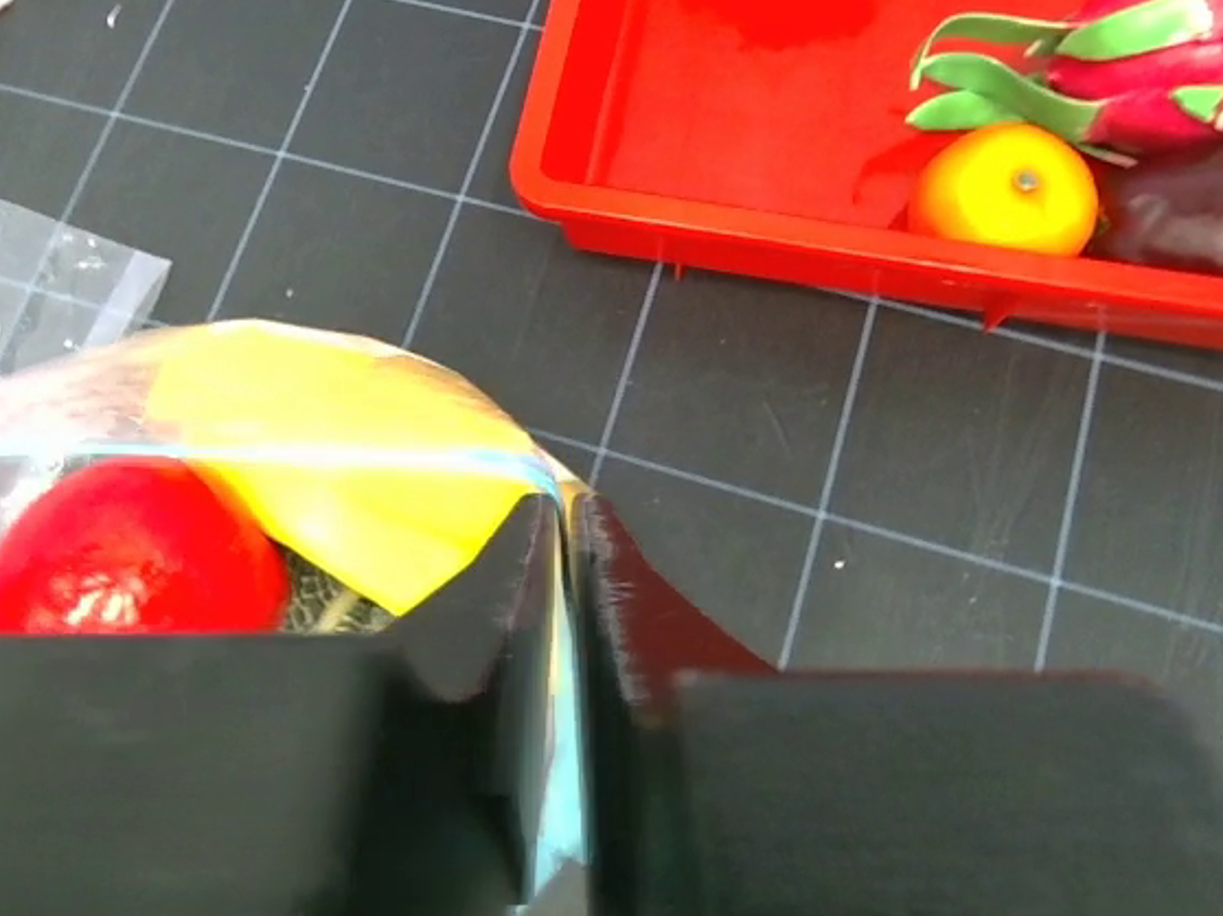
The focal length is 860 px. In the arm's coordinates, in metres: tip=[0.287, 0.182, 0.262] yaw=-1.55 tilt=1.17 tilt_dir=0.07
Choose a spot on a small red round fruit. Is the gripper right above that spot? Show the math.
Small red round fruit: at (136, 546)
Going straight down, the gripper lands at: (628, 611)
Offset right in the image ≈ -0.111 m
Offset up in the image ≈ 0.002 m
Image right, in the arm's axes = (cos(yaw), sin(yaw)) = (cos(-1.55), sin(-1.55)) = (0.021, -1.000)
Image up, in the arm's axes = (-sin(yaw), cos(yaw)) = (1.000, 0.021)
Move = offset right * image right + offset up * image up = -0.111 * (0.021, -1.000) + 0.002 * (1.000, 0.021) = (0.000, 0.111) m
Goal = tip + move = (0.287, 0.182) + (0.000, 0.111) = (0.287, 0.293) m
Distance to move = sqrt(0.000^2 + 0.111^2) = 0.111 m
Lined up (within 0.02 m)? 0.111 >= 0.02, so no
